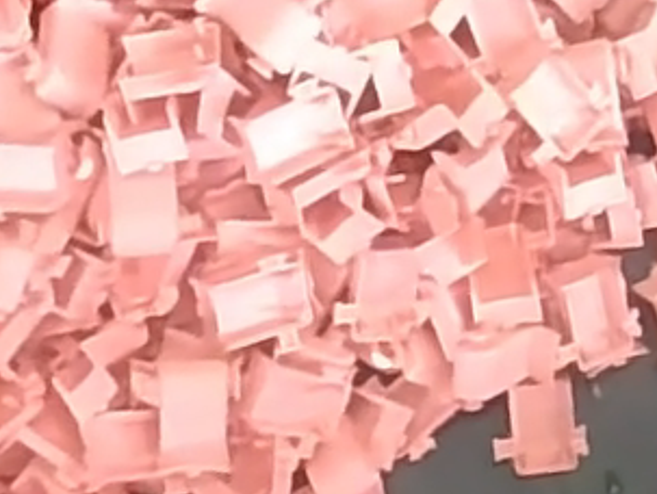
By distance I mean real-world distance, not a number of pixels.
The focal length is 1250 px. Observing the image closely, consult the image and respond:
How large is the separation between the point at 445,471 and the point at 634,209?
10.3cm

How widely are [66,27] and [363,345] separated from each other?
0.426 feet

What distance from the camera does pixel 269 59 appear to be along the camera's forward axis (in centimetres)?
36.4

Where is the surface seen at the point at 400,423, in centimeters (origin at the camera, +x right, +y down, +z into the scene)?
(2.3, 5.6, 39.2)

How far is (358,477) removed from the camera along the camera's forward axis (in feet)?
1.250

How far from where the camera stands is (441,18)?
368 mm

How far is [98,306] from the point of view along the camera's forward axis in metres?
0.387

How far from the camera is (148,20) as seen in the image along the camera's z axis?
374 millimetres

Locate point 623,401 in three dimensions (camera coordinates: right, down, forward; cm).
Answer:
(9.6, 5.1, 40.2)

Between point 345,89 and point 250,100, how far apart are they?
0.029 meters

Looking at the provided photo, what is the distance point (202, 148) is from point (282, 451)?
9.5cm

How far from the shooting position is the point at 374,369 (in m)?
0.398

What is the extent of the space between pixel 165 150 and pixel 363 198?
2.36 inches

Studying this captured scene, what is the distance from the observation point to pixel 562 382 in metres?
0.392

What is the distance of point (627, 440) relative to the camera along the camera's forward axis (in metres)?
0.399

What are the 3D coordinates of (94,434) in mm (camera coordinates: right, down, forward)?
(-70, 56, 375)

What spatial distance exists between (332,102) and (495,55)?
0.054 m

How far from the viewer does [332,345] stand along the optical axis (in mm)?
393
